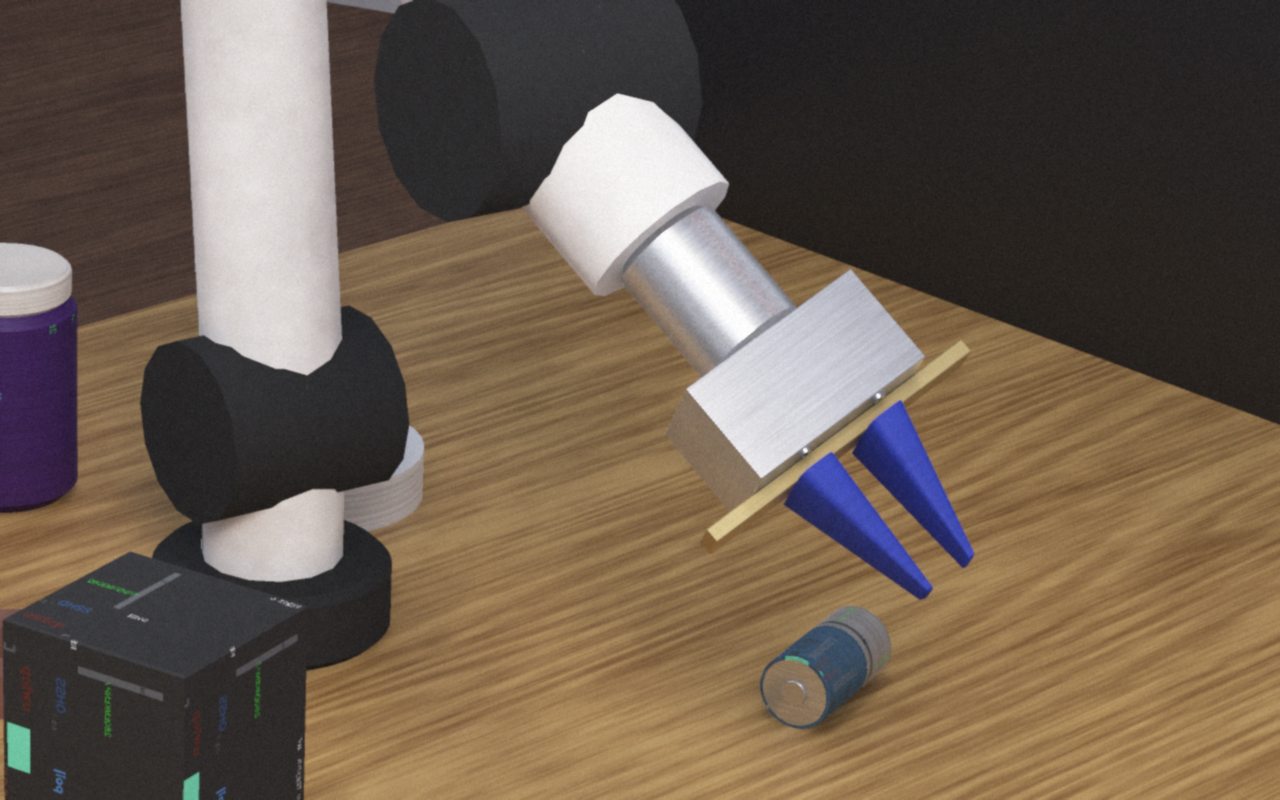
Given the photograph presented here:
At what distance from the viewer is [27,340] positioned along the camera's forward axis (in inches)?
75.82

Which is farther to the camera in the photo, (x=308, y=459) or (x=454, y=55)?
(x=308, y=459)

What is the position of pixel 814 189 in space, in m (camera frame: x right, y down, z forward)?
(0.096, -0.116, 2.330)

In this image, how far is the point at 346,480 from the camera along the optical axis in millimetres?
1820

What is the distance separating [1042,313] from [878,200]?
122 millimetres

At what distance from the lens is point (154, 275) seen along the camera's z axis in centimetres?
462.7

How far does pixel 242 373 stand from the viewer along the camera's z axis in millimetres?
1779

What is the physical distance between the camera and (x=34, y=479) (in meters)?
1.95

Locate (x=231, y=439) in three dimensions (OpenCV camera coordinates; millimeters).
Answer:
(-171, 16, 1771)

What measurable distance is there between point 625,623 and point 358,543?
4.88 inches

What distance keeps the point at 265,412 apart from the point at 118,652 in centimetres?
40.3

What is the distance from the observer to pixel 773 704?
70.58 inches

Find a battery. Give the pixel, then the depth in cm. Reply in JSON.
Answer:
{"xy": [825, 667], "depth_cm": 178.1}

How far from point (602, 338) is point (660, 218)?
0.74 metres

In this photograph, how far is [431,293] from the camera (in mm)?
2254

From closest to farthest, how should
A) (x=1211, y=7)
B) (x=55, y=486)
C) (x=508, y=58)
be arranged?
(x=508, y=58) → (x=55, y=486) → (x=1211, y=7)

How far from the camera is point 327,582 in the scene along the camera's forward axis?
1.82 m

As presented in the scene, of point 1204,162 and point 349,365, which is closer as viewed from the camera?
point 349,365
